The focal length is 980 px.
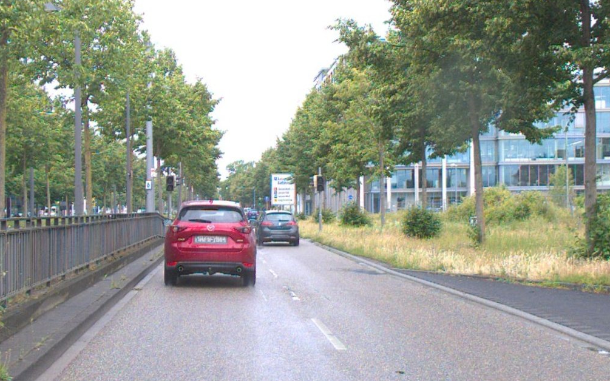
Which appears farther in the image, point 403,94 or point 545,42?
point 403,94

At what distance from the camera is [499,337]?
12019mm

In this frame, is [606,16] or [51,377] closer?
[51,377]

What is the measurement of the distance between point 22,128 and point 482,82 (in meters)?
36.5

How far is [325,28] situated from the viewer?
3365cm

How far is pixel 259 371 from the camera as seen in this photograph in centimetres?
929

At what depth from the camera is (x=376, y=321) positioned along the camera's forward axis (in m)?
13.5

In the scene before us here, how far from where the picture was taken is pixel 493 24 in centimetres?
2167

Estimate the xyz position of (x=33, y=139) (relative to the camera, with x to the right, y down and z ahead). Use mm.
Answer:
(-19597, -3506, 69864)

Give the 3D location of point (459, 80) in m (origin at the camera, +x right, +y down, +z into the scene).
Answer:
(5.23, -3.57, 33.62)

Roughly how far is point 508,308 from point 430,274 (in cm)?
851

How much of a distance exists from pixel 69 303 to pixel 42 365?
5100 mm

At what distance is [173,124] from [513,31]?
30.0 metres

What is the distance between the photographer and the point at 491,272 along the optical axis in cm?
2132

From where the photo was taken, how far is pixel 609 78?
23.1 metres

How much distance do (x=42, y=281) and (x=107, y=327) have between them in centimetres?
110

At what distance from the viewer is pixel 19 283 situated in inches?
446

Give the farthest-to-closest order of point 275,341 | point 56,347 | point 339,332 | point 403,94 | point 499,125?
point 403,94, point 499,125, point 339,332, point 275,341, point 56,347

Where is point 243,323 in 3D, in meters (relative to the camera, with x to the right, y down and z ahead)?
(-0.84, 1.70, 13.14)

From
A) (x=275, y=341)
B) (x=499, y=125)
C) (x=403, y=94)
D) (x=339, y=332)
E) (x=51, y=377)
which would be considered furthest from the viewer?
(x=403, y=94)

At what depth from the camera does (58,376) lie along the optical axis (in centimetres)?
891

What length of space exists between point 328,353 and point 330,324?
277cm
